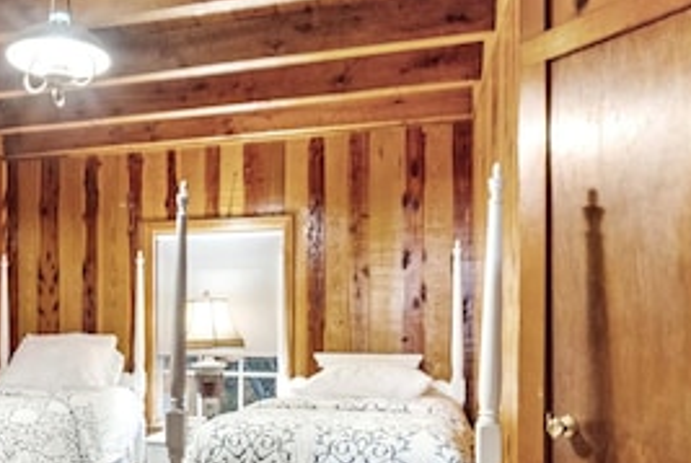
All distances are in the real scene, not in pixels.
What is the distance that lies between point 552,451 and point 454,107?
2.53m

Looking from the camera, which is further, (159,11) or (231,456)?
(159,11)

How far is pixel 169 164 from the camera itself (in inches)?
189

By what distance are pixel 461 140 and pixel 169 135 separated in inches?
66.2

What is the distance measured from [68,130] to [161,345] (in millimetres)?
1487

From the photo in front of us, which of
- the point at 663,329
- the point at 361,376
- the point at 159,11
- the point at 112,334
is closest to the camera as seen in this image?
the point at 663,329

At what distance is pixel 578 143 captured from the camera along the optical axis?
93.6 inches

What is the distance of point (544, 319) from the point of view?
93.2 inches

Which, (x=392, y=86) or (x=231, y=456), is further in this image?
(x=392, y=86)

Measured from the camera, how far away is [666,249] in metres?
2.14

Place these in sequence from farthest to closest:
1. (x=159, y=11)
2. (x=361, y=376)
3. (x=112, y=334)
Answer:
(x=112, y=334) > (x=361, y=376) > (x=159, y=11)

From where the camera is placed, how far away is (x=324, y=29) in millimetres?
3392

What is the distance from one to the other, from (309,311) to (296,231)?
0.49m

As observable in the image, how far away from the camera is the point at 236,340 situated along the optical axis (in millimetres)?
4128

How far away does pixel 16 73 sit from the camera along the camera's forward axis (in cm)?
349

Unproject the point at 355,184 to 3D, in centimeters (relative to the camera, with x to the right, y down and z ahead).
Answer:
(2, -26, 464)

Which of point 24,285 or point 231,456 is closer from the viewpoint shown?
point 231,456

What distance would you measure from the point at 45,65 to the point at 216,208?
2231 millimetres

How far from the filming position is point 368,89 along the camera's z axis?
392cm

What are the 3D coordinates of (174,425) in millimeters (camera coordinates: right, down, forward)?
(-543, 619, 2304)

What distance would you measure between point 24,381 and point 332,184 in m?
2.19

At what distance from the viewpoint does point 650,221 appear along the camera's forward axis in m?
2.18

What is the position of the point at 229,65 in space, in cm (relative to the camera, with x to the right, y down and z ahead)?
(-54, -74, 348)
